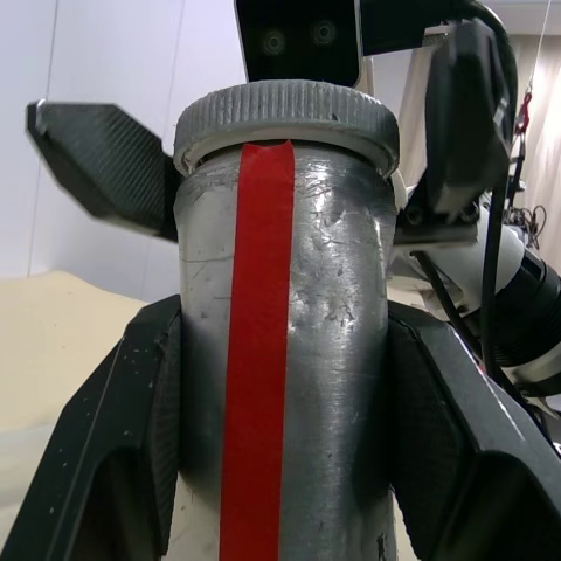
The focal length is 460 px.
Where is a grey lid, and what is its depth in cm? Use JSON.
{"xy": [286, 116], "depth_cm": 8.3}
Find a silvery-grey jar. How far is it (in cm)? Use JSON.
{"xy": [339, 387], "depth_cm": 7.4}
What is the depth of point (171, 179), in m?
0.111
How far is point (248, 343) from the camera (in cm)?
7.6
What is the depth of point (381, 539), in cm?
7.8
